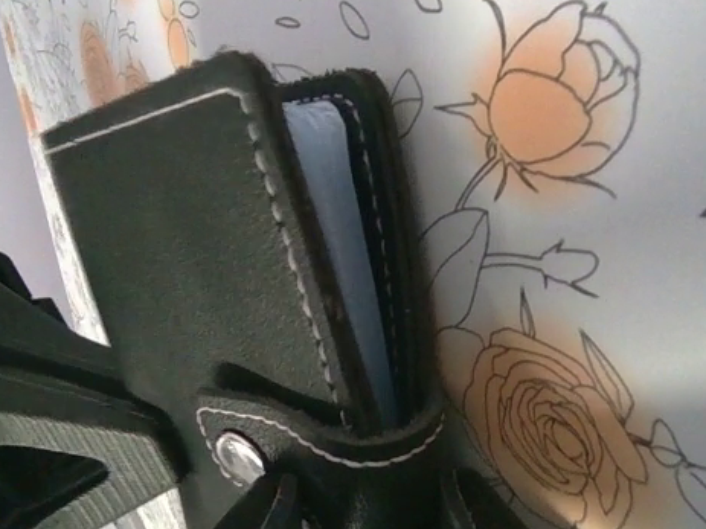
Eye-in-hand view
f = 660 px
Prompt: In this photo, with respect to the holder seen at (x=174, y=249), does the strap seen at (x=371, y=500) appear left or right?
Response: Right.

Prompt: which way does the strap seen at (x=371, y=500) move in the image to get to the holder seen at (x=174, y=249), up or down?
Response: Up.

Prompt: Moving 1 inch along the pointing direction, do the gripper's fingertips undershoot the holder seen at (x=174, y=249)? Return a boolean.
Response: False

